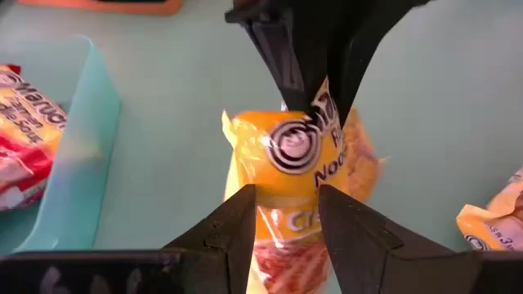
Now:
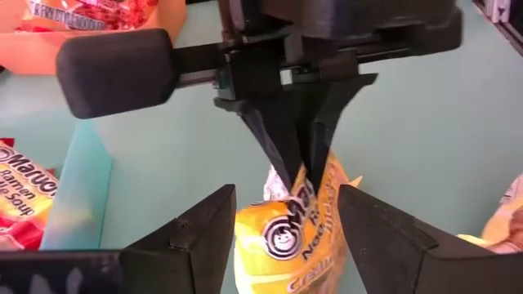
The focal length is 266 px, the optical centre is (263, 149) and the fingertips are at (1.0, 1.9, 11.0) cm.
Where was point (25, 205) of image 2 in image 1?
[33, 133]
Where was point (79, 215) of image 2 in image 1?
[88, 150]
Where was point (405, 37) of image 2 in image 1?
out of view
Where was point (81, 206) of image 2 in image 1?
[89, 143]
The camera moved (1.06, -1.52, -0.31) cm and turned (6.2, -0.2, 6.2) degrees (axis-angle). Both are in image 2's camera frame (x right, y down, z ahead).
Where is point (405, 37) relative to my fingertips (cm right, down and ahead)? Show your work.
Match in image 1: out of view, so can't triangulate
Depth ≈ 13.8 cm
Right of the camera ≈ 7.5 cm
Down from the camera ≈ -5.9 cm
Offset = (right, down, depth) - fingertips = (7.5, -5.9, 13.8) - (1.0, 1.9, 11.0) = (6.5, -7.8, 2.8) cm
Would closing now pinch that exact spot? no
